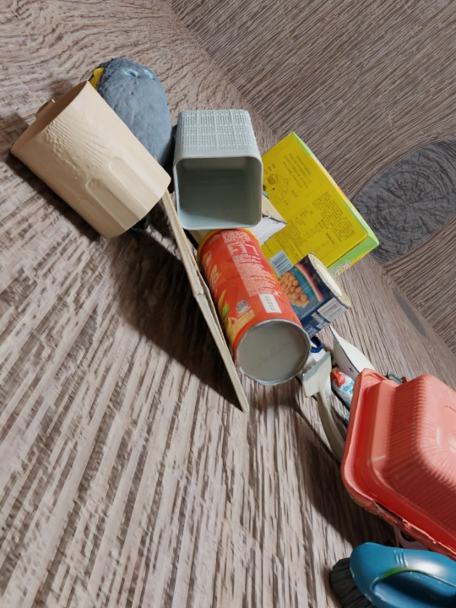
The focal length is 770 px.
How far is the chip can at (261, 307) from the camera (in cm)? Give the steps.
Opposite edges: (211, 231), (287, 381)
Physical size across the view ≈ 16.7 cm
Size in pixels = √((287 − 211)² + (381 − 231)²) = 168 px
Depth = focal length × physical size ÷ size in pixels = 770 × 16.7 ÷ 168 = 76.5 cm
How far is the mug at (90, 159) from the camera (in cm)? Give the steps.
Opposite edges: (43, 108), (149, 213)
Physical size across the view ≈ 12.7 cm
Size in pixels = √((149 − 43)² + (213 − 108)²) = 149 px
Depth = focal length × physical size ÷ size in pixels = 770 × 12.7 ÷ 149 = 65.6 cm
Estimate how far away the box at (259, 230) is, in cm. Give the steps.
Opposite edges: (197, 244), (273, 205)
Physical size across the view ≈ 10.7 cm
Size in pixels = √((273 − 197)² + (244 − 205)²) = 85 px
Depth = focal length × physical size ÷ size in pixels = 770 × 10.7 ÷ 85 = 96.9 cm
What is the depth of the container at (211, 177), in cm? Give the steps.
Opposite edges: (215, 109), (215, 230)
Physical size across the view ≈ 12.9 cm
Size in pixels = 230 − 109 = 121 px
Depth = focal length × physical size ÷ size in pixels = 770 × 12.9 ÷ 121 = 82.1 cm
